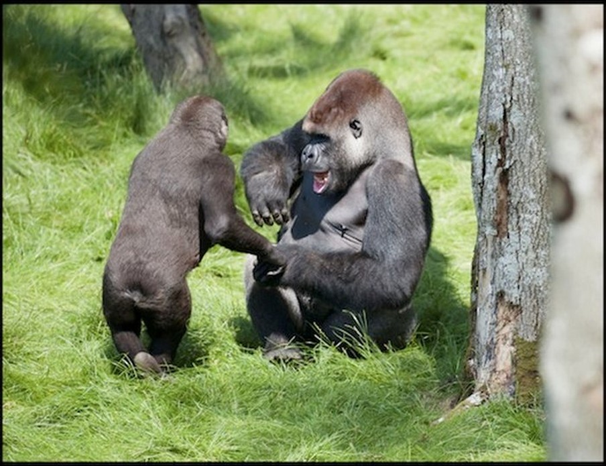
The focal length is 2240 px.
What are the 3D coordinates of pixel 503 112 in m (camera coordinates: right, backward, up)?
(0.67, -7.52, 0.40)

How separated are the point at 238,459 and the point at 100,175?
19.0 feet

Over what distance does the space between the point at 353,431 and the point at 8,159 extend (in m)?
5.82

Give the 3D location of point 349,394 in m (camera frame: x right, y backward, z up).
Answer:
(0.17, -8.35, -0.60)

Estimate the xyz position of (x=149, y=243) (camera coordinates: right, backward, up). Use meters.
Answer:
(-0.61, -8.87, -0.04)

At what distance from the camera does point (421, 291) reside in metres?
10.8

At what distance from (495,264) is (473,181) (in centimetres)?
34

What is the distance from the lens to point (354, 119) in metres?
9.30

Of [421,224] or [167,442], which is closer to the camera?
[167,442]

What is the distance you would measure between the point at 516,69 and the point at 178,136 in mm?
2199

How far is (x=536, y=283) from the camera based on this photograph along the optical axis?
7527 millimetres

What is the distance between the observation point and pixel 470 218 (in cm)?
1248

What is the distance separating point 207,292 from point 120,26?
27.5 feet

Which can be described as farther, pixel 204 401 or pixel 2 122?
pixel 2 122

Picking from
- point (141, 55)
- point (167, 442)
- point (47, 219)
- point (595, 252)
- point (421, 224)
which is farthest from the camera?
point (141, 55)

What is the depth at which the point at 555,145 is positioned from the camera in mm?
4113

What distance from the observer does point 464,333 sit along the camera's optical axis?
969 centimetres

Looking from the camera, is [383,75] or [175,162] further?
[383,75]

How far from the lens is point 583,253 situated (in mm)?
4078

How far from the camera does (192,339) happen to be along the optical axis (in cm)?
985

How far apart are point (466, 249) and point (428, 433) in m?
4.34

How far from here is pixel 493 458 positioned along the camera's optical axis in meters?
6.90

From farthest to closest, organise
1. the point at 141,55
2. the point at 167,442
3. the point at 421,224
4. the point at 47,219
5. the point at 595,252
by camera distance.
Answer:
the point at 141,55 → the point at 47,219 → the point at 421,224 → the point at 167,442 → the point at 595,252
